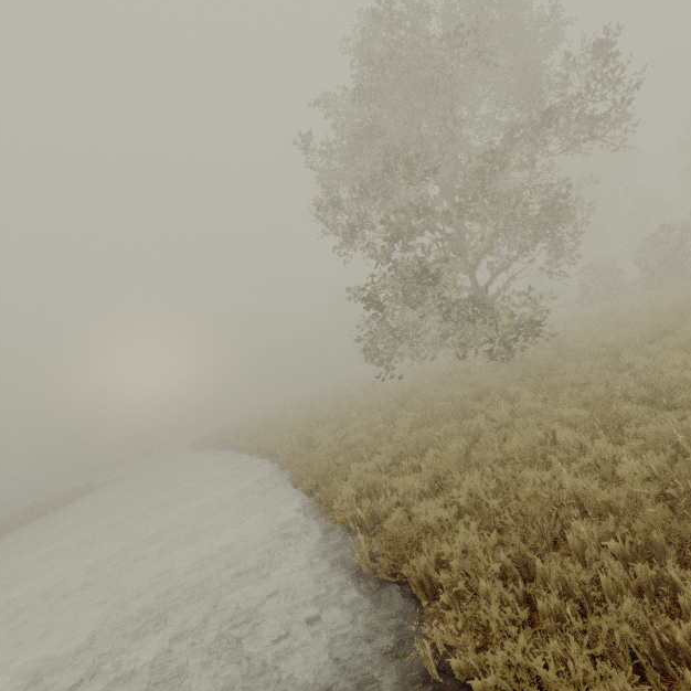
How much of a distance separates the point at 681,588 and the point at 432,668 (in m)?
2.11

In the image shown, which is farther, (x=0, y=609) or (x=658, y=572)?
(x=0, y=609)

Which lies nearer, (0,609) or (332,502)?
(332,502)

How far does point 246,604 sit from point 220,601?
28.6 inches

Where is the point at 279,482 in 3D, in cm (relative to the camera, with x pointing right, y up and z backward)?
(-210, -441, -1123)

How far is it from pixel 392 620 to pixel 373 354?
1110 cm

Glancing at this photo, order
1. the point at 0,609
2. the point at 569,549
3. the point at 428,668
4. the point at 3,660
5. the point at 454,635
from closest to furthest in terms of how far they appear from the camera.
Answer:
the point at 428,668, the point at 454,635, the point at 569,549, the point at 3,660, the point at 0,609

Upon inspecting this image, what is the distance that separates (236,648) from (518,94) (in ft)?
52.4

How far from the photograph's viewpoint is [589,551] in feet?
10.9

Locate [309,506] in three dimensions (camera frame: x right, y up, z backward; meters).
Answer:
(-0.84, -3.76, -8.20)

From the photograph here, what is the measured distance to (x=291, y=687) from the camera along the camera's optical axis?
3551 mm

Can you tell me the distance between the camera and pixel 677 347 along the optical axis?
874 cm

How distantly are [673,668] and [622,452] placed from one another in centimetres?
301

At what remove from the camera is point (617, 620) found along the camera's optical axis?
2.65 metres

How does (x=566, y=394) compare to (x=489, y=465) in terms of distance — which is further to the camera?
(x=566, y=394)

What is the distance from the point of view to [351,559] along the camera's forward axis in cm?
533

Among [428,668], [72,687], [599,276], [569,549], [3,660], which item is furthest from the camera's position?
[599,276]

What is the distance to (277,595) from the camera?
529 cm

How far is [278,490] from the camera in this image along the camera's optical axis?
34.4 feet

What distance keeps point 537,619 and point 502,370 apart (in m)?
10.4

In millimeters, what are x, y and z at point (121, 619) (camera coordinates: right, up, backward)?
(-4137, -5089, -6492)

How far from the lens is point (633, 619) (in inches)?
98.6

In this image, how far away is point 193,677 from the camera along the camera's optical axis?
4.24 meters
